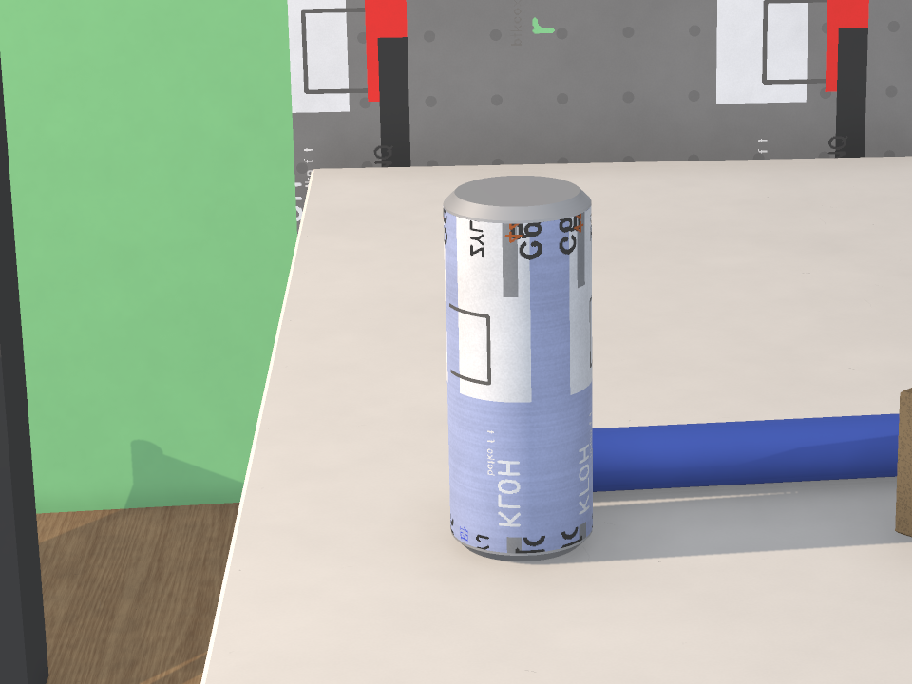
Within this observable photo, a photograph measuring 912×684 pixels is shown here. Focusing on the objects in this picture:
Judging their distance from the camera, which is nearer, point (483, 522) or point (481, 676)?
point (481, 676)

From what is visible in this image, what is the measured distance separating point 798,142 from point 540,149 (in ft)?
0.51

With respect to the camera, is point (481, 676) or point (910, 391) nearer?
point (481, 676)

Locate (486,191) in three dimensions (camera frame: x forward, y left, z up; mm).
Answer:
(888, -11, 54)

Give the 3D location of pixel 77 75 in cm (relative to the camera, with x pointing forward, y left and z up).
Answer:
(332.4, 50.7, 35.7)

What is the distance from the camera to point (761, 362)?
3.679ft

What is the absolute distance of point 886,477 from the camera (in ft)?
3.22

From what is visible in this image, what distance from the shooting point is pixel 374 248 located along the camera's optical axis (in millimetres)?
1317

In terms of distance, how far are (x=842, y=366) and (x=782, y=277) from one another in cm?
14.2

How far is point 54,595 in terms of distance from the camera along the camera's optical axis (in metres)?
3.23

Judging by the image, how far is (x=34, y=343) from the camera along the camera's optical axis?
11.257 ft

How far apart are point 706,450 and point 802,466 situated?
0.04 m

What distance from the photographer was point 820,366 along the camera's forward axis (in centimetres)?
111.4

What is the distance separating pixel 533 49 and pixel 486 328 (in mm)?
612

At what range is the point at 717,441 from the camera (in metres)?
0.96

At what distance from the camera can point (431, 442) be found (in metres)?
1.03

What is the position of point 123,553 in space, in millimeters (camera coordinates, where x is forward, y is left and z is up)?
(3361, 451, -286)

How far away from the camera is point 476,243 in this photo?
871mm

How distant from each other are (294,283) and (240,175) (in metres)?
2.15

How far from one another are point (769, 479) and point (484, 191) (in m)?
0.17
